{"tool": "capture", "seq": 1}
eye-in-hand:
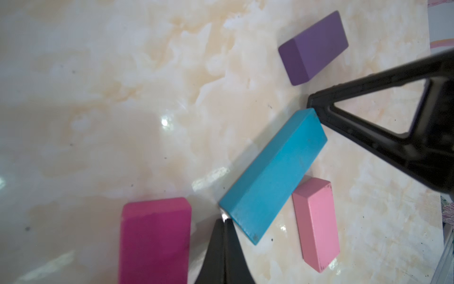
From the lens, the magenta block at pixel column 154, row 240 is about 6.8 centimeters away.
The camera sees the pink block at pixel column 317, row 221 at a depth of 11.7 centimeters.
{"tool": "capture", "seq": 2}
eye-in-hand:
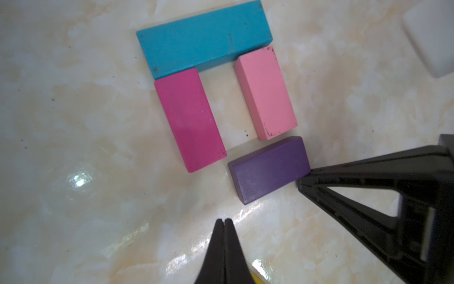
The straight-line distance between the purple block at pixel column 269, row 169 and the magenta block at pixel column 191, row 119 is 6.6 centimeters.
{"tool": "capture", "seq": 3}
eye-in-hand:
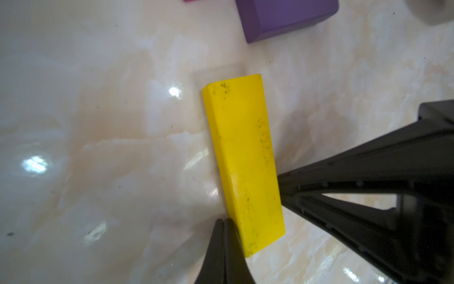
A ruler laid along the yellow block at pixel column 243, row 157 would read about 8.6 centimeters.
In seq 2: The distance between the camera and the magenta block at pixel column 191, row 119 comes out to 10.5 centimeters.
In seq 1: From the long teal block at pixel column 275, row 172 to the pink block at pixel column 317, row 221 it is 5.7 centimeters.
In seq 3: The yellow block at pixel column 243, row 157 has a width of 3.0 centimeters.
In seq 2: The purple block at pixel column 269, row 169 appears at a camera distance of 11.9 centimeters.
